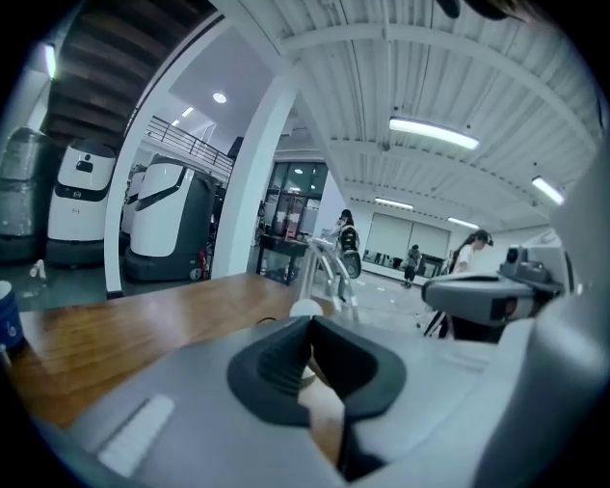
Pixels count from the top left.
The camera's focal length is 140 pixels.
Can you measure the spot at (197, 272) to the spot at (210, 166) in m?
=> 5.25 m.
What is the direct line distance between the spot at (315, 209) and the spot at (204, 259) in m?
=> 5.16 m.
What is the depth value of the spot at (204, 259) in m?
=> 1.25 m.
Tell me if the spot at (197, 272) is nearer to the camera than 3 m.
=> Yes.
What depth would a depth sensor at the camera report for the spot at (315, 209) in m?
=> 5.95 m.
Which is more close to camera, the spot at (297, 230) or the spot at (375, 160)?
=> The spot at (375, 160).
